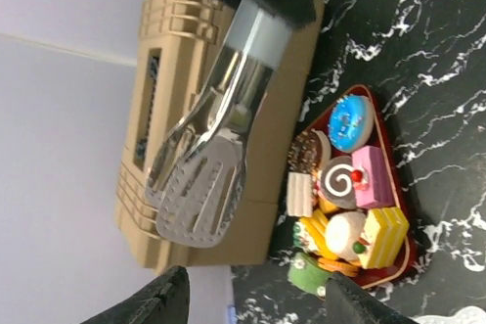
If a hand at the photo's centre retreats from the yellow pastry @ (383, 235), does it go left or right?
Left.
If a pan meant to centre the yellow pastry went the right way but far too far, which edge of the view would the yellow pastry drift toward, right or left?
Left.
